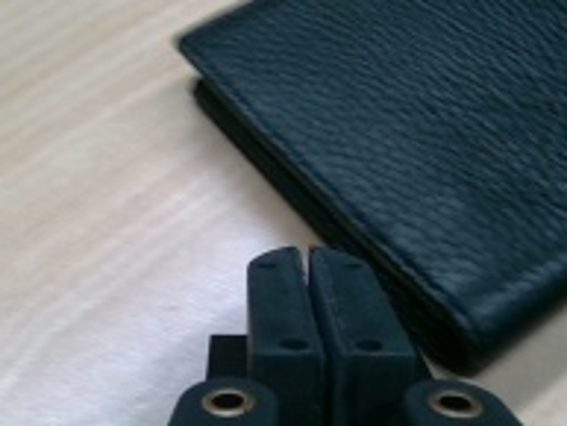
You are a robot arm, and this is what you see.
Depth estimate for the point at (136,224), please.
0.14 m

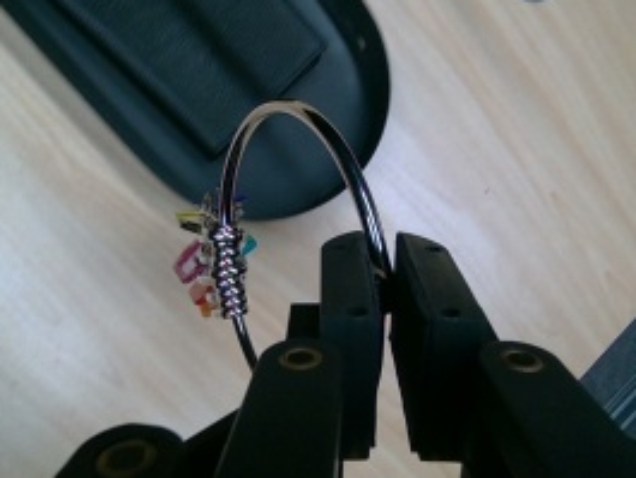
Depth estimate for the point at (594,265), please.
0.38 m

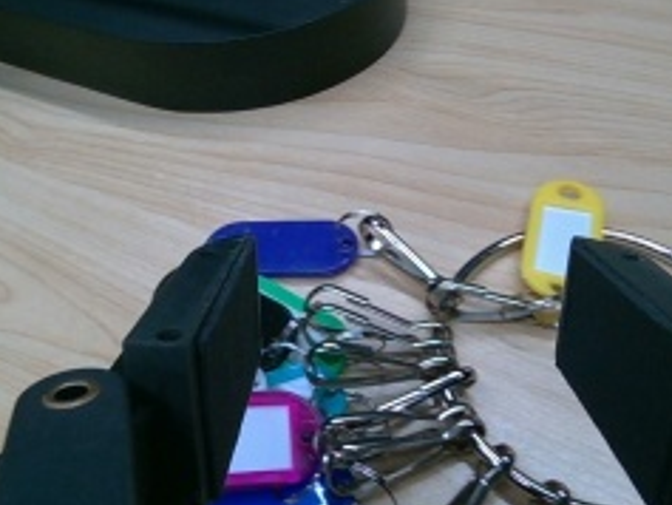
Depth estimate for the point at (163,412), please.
0.07 m

